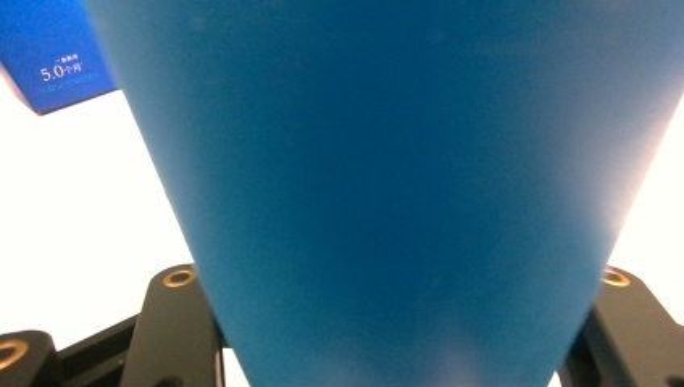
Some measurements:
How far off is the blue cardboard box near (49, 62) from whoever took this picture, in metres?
Maybe 0.307 m.
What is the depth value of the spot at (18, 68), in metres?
Depth: 0.295 m.
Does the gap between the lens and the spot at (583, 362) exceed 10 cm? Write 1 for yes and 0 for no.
0
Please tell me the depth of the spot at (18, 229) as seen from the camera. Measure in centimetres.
It's roughly 19.2 cm from the lens.
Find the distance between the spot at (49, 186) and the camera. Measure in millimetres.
Estimated at 224 mm.
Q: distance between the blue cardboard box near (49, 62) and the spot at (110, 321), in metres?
Best guess: 0.288 m.
